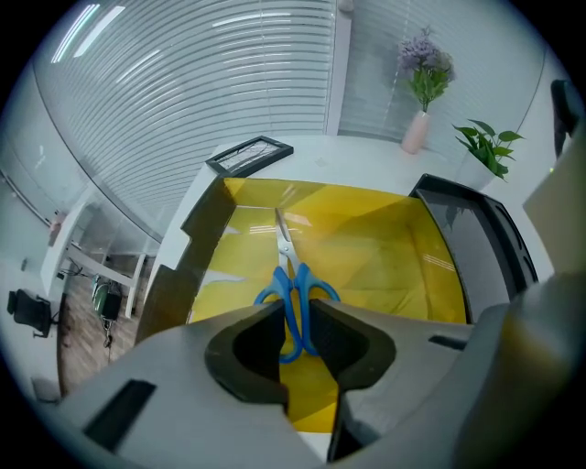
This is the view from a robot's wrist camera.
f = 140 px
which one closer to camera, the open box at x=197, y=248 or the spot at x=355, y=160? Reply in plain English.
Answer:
From the camera's viewpoint, the closer of the open box at x=197, y=248 and the spot at x=355, y=160 is the open box at x=197, y=248.
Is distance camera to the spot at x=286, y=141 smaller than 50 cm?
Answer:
Yep
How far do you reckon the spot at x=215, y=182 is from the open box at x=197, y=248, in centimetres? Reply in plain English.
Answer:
The estimated distance from the open box at x=197, y=248 to the spot at x=215, y=182 is 7.6 cm.
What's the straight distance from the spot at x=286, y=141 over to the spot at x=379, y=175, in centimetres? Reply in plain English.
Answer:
Between the spot at x=286, y=141 and the spot at x=379, y=175, the distance is 23.9 cm.
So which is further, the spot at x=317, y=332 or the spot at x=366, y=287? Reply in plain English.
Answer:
Measured from the camera, the farther of the spot at x=317, y=332 and the spot at x=366, y=287 is the spot at x=366, y=287.
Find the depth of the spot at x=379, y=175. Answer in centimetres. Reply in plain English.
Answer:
The spot at x=379, y=175 has a depth from the camera of 23.4 cm.
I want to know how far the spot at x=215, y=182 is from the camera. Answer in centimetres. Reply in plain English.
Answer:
The spot at x=215, y=182 appears at a camera distance of 14.0 cm.
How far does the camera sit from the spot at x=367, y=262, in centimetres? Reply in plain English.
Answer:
Measured from the camera, the spot at x=367, y=262 is 13.5 cm away.
